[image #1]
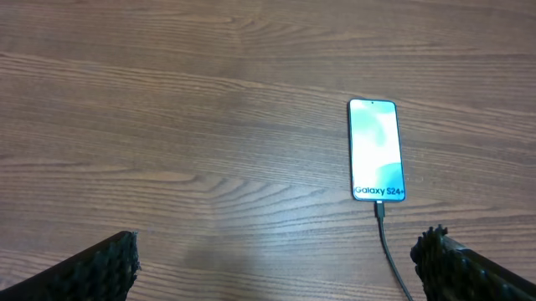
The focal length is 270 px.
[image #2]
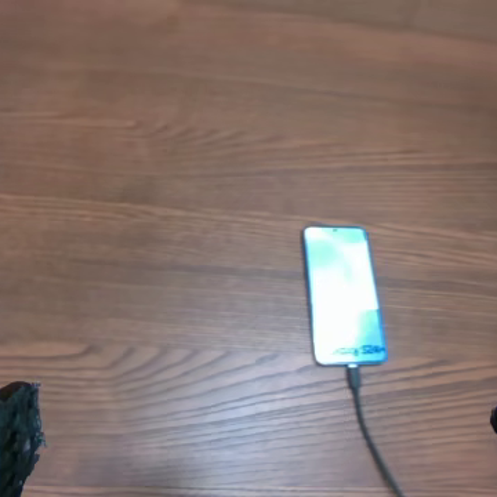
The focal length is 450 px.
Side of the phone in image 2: right.
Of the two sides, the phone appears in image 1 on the right.
